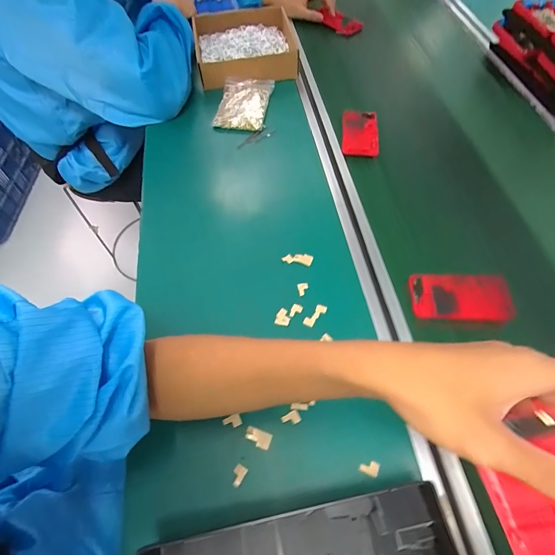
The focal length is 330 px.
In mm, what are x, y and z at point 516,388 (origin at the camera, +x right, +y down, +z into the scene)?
(144, 67, 202)

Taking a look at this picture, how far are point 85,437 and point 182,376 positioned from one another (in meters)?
0.084

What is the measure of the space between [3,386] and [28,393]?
0.050 ft

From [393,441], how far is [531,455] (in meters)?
0.177

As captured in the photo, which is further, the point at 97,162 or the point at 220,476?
the point at 97,162

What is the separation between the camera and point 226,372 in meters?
0.288

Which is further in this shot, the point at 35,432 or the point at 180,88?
the point at 180,88

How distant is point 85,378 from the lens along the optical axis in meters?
0.255

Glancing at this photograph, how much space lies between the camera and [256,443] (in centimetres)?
35.7

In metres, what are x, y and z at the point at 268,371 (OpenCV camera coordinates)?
(-0.007, 0.077, 0.271)

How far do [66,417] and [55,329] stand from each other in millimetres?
67

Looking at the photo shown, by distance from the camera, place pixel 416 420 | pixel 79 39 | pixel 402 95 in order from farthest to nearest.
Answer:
pixel 402 95, pixel 79 39, pixel 416 420

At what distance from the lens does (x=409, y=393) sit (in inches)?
8.48

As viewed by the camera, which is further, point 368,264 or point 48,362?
point 368,264

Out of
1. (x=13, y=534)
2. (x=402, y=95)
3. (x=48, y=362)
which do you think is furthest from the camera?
(x=402, y=95)

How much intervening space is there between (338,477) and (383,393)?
17.3 cm

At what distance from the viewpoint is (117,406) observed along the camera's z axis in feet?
0.861

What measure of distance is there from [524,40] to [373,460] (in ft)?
2.833

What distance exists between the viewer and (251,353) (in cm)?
28.1

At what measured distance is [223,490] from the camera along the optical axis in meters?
0.335

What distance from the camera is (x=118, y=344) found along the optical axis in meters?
0.281

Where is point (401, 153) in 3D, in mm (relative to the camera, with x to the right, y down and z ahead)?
(285, -286, 771)

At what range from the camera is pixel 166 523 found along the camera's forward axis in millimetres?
318
